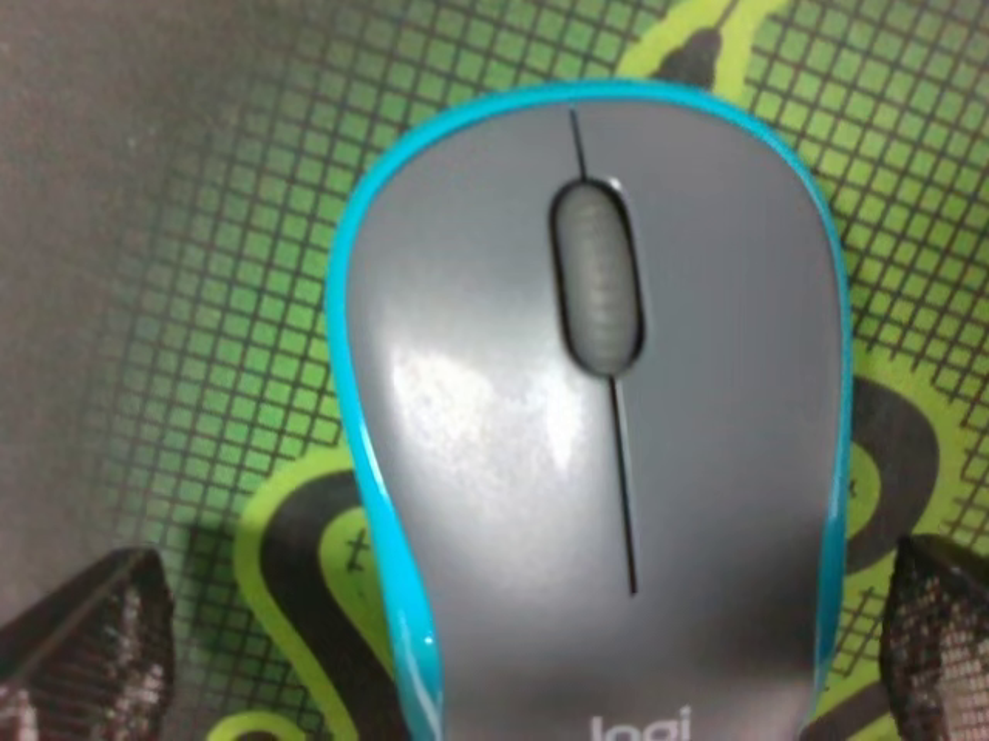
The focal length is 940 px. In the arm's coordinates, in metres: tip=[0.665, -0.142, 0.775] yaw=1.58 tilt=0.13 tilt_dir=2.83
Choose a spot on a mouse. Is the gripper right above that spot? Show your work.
Mouse: pixel (595, 448)
Where the gripper would land: (517, 605)
Offset right in the picture ≈ 0.005 m
Offset up in the picture ≈ 0.028 m
Picture right, in the arm's axes = (cos(yaw), sin(yaw)) = (cos(1.58), sin(1.58)) = (-0.009, 1.000)
Picture up, in the arm's axes = (-sin(yaw), cos(yaw)) = (-1.000, -0.009)
Move = offset right × picture right + offset up × picture up = 0.005 × (-0.009, 1.000) + 0.028 × (-1.000, -0.009) = (-0.028, 0.005) m
New position = tip + move = (0.665, -0.142) + (-0.028, 0.005) = (0.637, -0.137) m
Distance to move = √((-0.028)² + 0.005²) = 0.028 m
Lined up (within 0.02 m)? 0.028 ≥ 0.02, so no
